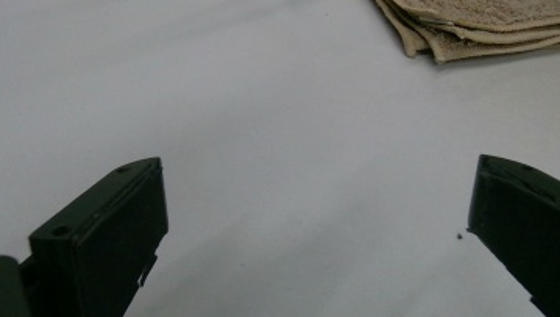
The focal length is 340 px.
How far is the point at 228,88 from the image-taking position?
0.585ft

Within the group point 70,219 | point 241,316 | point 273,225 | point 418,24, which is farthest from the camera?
point 418,24

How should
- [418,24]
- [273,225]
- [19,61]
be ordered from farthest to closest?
1. [418,24]
2. [19,61]
3. [273,225]

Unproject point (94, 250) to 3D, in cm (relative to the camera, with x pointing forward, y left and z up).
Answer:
(6.2, 3.4, -1.7)

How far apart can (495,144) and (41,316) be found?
189 millimetres

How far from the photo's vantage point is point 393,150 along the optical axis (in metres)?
0.161

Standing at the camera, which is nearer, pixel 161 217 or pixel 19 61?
pixel 161 217

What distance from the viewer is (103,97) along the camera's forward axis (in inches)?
6.58

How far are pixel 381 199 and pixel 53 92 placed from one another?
164 millimetres

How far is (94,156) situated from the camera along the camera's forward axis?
5.74 inches

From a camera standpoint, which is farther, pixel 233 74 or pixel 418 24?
pixel 418 24

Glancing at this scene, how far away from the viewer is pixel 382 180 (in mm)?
151

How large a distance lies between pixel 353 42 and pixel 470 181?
0.362 ft

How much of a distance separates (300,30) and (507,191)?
0.173 meters

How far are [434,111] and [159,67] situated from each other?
5.93 inches

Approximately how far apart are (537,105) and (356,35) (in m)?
0.113

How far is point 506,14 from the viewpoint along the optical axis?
0.217 meters

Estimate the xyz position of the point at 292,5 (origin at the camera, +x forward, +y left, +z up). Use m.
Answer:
(0.234, -0.009, 0.107)

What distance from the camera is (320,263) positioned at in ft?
0.412

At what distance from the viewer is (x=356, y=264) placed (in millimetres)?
127

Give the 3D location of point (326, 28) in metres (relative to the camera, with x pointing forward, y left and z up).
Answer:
(0.220, -0.031, 0.085)

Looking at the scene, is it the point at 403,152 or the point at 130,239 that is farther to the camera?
the point at 403,152

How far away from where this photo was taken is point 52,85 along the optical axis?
0.556ft
